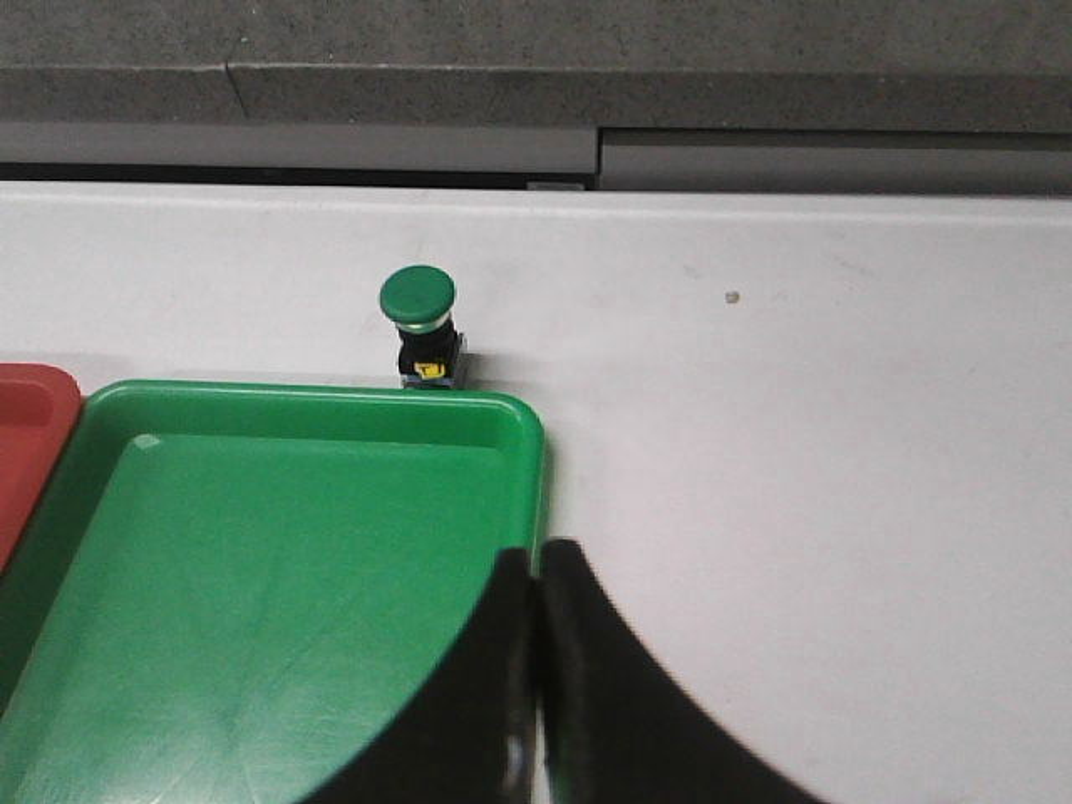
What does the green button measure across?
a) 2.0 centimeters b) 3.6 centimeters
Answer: b
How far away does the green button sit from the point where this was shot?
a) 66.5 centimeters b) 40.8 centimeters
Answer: b
